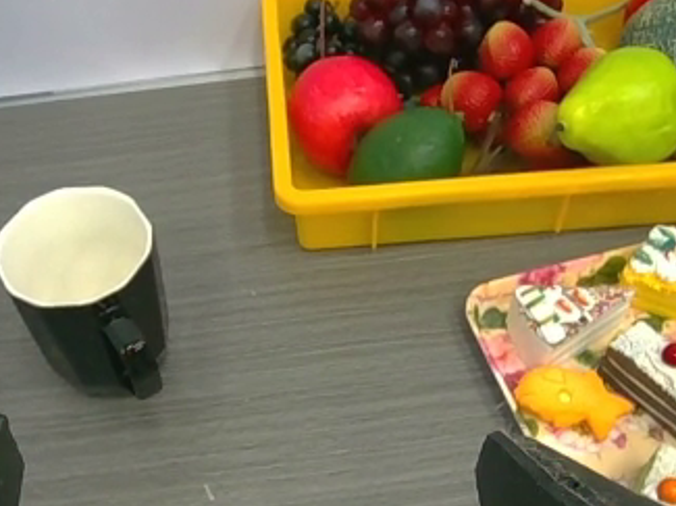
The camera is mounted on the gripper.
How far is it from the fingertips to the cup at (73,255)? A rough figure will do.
Around 33 cm to the cup at (73,255).
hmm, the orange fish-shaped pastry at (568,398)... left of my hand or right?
Should be right.
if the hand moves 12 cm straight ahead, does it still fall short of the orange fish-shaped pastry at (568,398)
Yes
